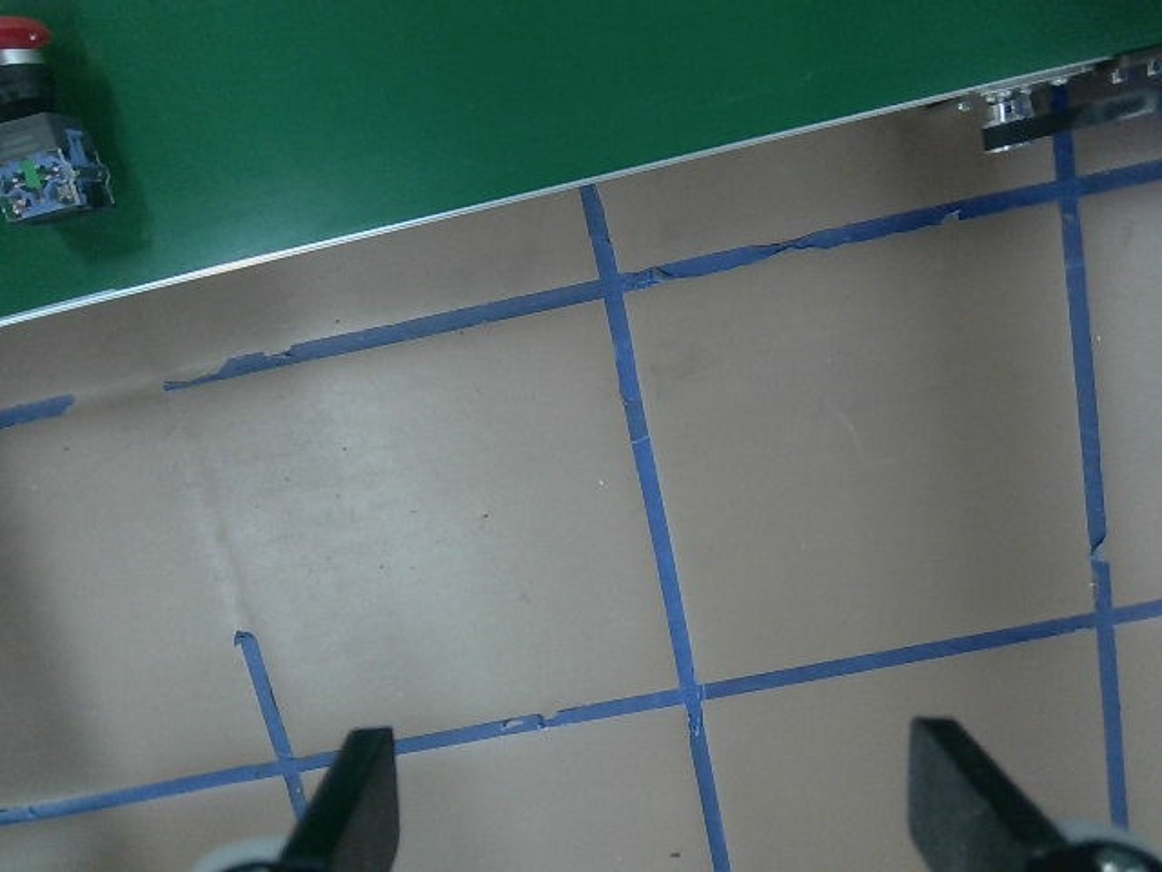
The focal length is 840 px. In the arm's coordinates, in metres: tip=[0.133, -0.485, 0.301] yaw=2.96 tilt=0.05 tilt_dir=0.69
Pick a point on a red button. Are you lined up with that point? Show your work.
Red button: at (19, 31)
Where the gripper would land: (624, 459)
Gap right in the picture: about -0.248 m
Gap up in the picture: about 0.201 m
Picture right, in the arm's axes = (cos(yaw), sin(yaw)) = (cos(2.96), sin(2.96)) = (-0.984, 0.181)
Picture up, in the arm's axes = (-sin(yaw), cos(yaw)) = (-0.181, -0.984)
Move = gap right * picture right + gap up * picture up = -0.248 * (-0.984, 0.181) + 0.201 * (-0.181, -0.984) = (0.208, -0.243) m
Target = tip + move = (0.133, -0.485) + (0.208, -0.243) = (0.341, -0.728) m
Distance to move = sqrt(0.208^2 + (-0.243)^2) = 0.320 m
Lined up (within 0.02 m)? 0.320 >= 0.02, so no
